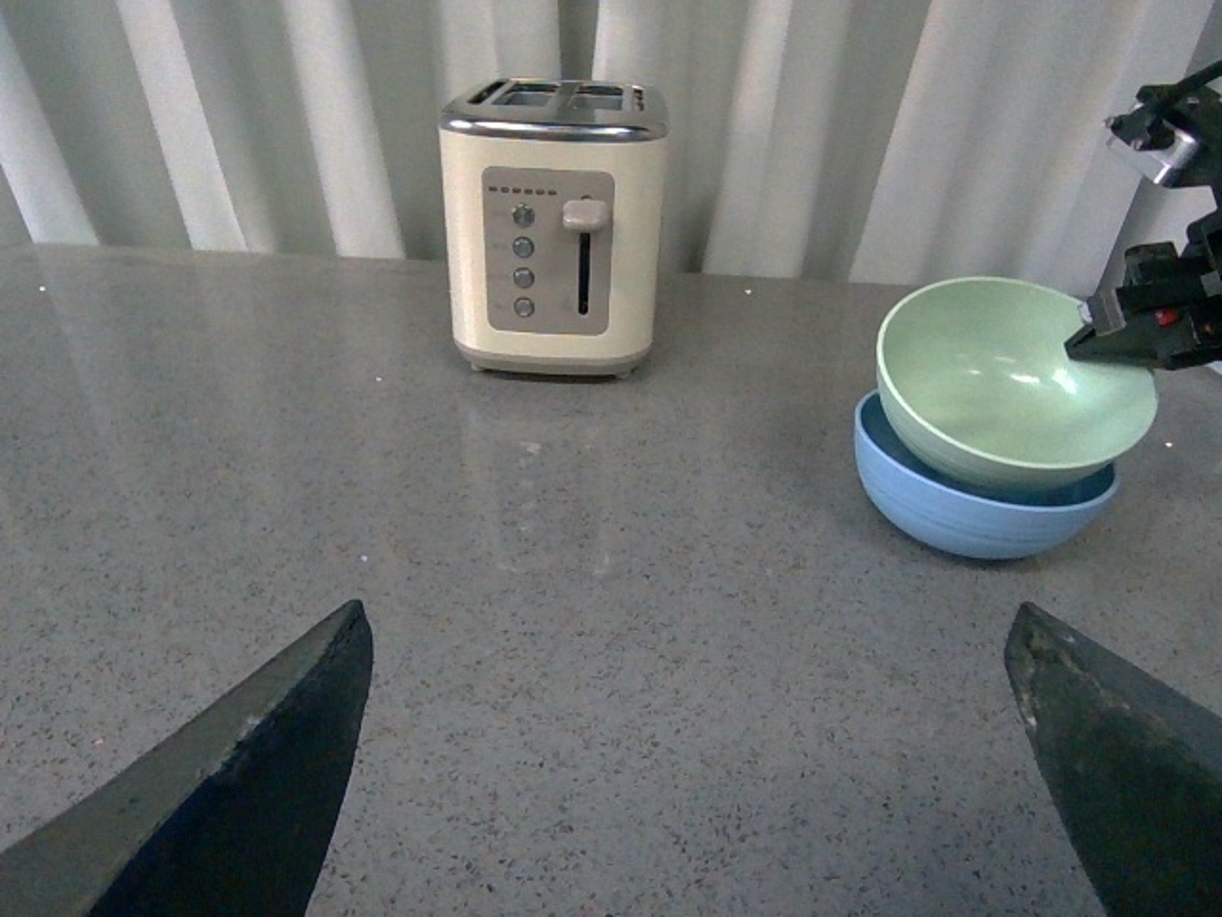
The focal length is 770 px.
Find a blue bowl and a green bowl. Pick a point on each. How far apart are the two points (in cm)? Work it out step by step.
Blue bowl: pixel (969, 520), depth ≈ 36.4 cm
Green bowl: pixel (982, 392), depth ≈ 44.8 cm
Gap in the image plane ≈ 8.5 cm
Depth gap = 44.8 − 36.4 = 8.4 cm
Straight-line distance = √(gap in the image plane² + depth gap²) = √(8.5² + 8.4²) = 12.0 cm
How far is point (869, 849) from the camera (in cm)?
26.2
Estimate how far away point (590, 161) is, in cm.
47.0
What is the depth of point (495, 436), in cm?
50.4
